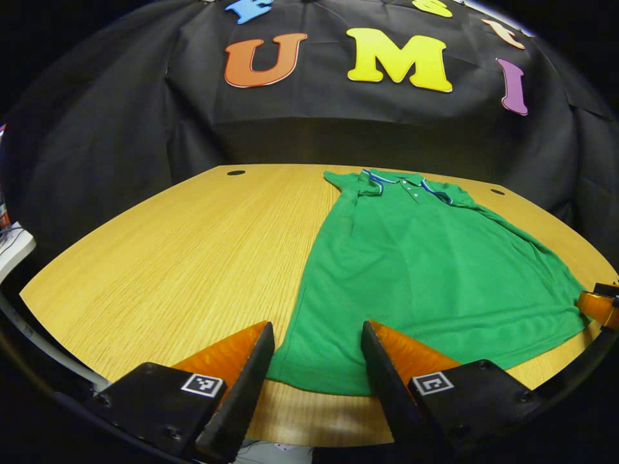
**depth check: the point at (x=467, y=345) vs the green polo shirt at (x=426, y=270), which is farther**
The green polo shirt at (x=426, y=270) sits farther back.

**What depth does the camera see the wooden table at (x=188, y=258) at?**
Roughly 20.2 cm.

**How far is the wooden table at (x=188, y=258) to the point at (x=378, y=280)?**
The distance is about 20.1 cm.

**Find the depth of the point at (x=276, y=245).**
Roughly 22.7 cm from the viewpoint.

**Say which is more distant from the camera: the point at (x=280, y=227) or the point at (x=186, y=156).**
My answer is the point at (x=186, y=156).

